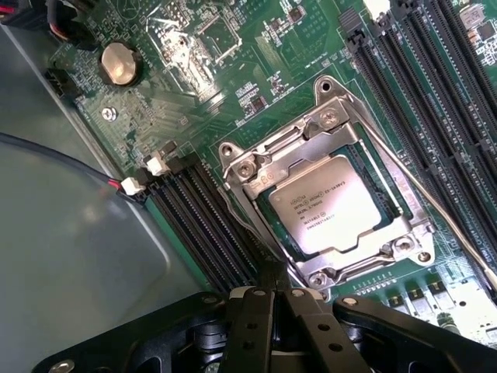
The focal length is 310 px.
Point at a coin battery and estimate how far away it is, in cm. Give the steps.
Location: (119, 63)
Endpoints: (103, 53), (138, 76)
Apparent size = sqrt((138 - 103)^2 + (76 - 53)^2) = 42 px
Actual size ≈ 2.2 cm
Distance from the camera = focal length * actual size / apparent size = 310 * 2.2 / 42 = 16.2 cm
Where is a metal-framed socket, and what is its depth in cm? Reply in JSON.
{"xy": [242, 166], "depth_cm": 15.3}
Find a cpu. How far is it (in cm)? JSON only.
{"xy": [330, 205], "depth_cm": 14.6}
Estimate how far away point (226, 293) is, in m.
0.184
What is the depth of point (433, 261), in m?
0.149
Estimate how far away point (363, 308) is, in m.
0.099
